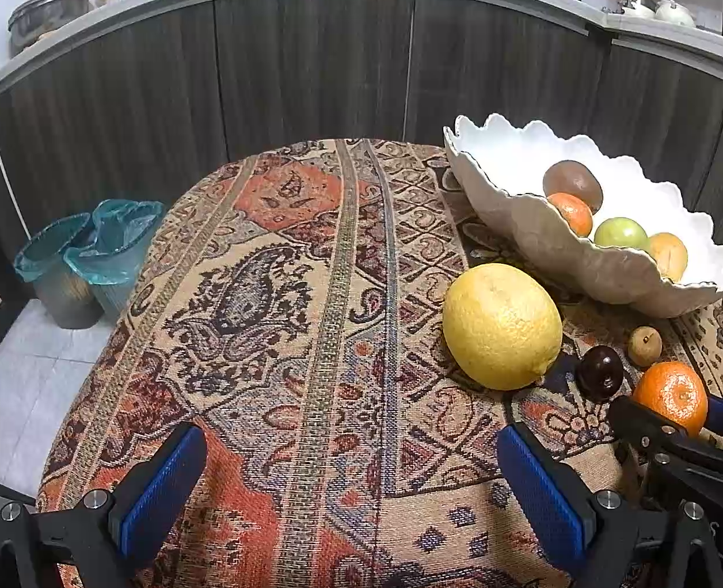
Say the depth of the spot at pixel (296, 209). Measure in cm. It's 27.4 cm away.
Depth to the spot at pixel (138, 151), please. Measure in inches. Looks like 27.6 in.
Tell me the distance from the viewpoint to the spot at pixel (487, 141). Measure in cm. Maybe 31.9 cm.
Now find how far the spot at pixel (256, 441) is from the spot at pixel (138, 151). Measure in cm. Estimated: 87.1 cm.
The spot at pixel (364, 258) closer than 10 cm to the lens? No
